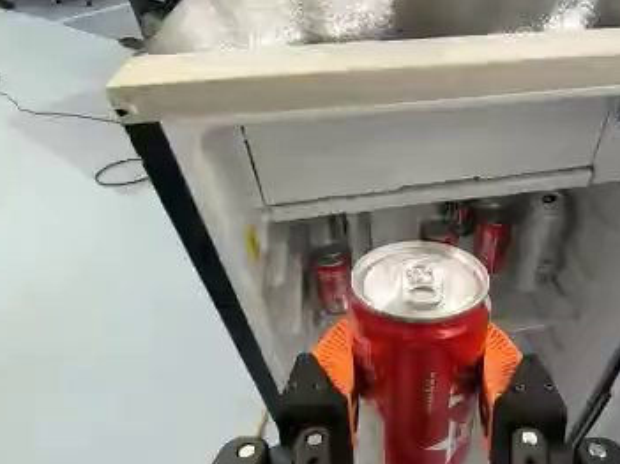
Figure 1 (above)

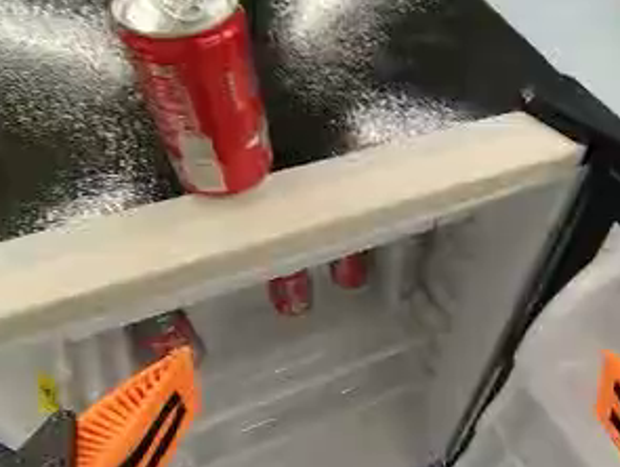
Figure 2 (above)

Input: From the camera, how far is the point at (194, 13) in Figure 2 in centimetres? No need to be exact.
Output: 25
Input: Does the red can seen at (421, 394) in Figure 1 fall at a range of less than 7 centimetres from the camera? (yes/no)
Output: no
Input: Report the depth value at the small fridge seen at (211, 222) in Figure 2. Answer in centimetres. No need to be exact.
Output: 30
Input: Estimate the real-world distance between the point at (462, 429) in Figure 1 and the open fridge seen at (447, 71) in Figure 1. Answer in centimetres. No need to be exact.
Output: 20
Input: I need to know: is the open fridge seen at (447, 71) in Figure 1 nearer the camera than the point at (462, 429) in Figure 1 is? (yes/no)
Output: no
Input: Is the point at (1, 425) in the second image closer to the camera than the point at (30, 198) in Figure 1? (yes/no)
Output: yes
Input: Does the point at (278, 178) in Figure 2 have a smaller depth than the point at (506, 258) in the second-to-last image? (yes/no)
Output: yes
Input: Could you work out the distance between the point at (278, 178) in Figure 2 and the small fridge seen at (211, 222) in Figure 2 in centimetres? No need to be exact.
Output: 5
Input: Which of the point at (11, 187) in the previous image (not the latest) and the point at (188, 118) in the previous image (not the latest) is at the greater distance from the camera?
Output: point at (11, 187) in the previous image (not the latest)
